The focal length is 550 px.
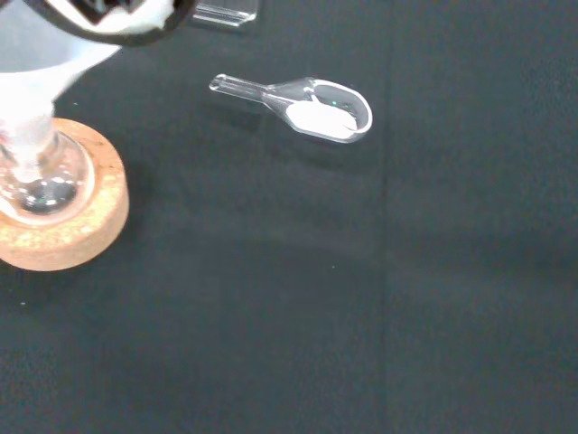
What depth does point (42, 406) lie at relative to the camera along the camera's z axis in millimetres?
267

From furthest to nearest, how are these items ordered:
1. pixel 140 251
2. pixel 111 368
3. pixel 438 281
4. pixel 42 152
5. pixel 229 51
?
1. pixel 229 51
2. pixel 438 281
3. pixel 140 251
4. pixel 111 368
5. pixel 42 152

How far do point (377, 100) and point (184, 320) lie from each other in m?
0.205

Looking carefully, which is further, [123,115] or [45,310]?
[123,115]

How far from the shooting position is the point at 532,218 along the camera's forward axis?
0.373m

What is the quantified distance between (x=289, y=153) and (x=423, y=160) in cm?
9.3

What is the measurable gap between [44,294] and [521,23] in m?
0.410

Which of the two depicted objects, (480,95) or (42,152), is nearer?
(42,152)

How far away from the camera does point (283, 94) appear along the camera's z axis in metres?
0.365

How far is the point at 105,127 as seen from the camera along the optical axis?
0.340 meters

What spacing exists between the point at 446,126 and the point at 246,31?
0.518 feet

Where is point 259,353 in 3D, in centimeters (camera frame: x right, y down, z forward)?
(-1.7, 7.3, 29.7)

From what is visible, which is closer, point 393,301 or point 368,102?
point 393,301

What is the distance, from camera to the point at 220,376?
288mm

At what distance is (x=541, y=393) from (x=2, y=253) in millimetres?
303

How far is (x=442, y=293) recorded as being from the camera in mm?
335

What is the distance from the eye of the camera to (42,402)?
0.267 metres

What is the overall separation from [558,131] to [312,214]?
207 mm

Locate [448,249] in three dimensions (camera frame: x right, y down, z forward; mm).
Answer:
(99, 20, 349)

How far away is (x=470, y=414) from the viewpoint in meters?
0.305

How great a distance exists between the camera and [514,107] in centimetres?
41.4

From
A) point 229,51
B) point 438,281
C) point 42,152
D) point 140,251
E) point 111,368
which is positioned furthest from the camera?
point 229,51

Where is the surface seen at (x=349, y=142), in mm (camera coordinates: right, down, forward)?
(38, -50, 368)
